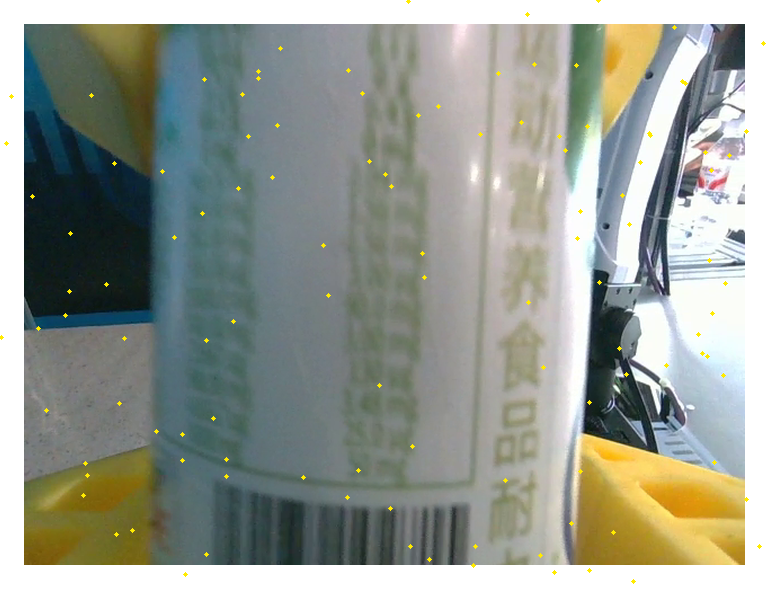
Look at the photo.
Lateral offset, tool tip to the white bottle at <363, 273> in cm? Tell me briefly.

0.3 centimeters left, more or less.

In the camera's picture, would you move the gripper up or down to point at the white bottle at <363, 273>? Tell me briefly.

The answer is up.

